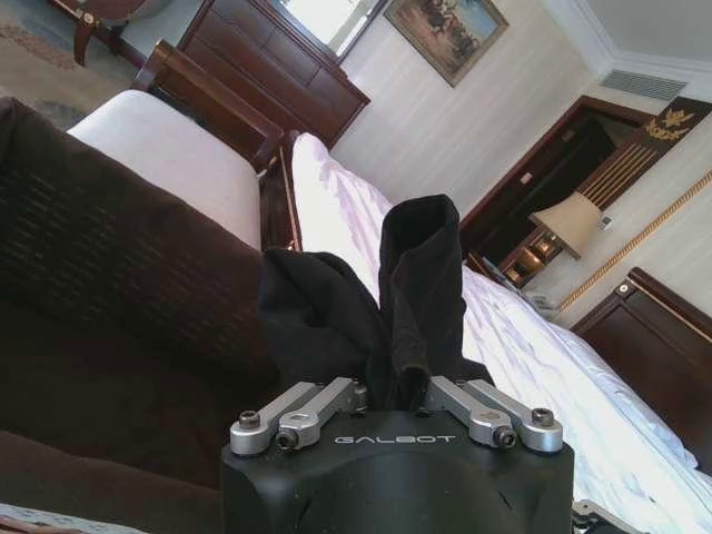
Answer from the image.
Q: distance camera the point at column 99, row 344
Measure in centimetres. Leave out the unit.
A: 50
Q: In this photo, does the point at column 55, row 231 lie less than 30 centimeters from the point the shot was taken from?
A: nope
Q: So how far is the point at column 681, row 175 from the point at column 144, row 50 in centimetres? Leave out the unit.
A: 361
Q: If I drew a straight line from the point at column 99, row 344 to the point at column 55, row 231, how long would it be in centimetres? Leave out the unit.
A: 14
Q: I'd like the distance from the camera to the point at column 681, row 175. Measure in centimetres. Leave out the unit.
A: 274
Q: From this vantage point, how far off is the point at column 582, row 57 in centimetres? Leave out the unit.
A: 364
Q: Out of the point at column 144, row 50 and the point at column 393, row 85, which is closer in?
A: point at column 144, row 50
